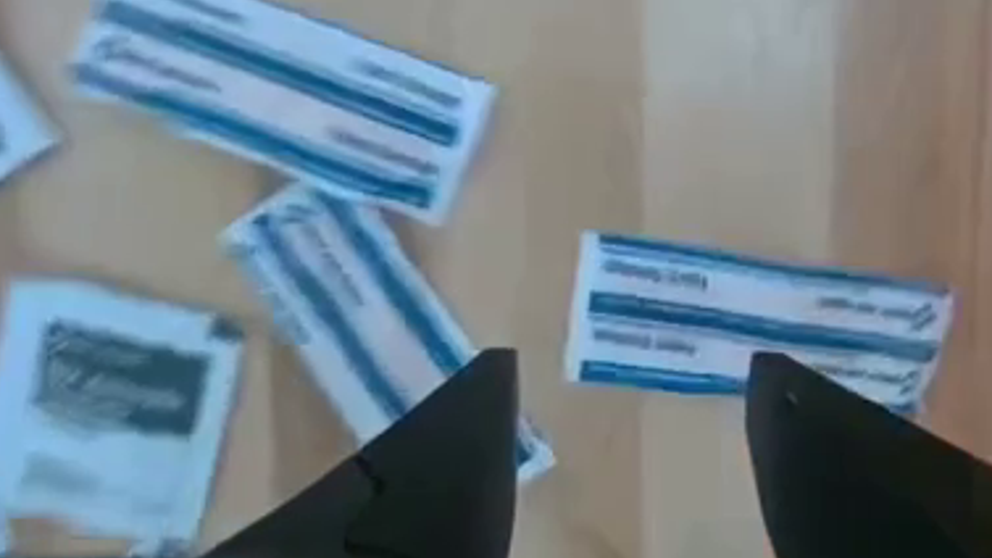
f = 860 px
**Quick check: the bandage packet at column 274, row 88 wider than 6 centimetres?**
Nope.

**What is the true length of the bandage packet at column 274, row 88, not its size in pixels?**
8.7 centimetres.

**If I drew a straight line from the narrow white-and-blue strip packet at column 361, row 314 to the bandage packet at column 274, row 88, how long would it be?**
5.3 centimetres.

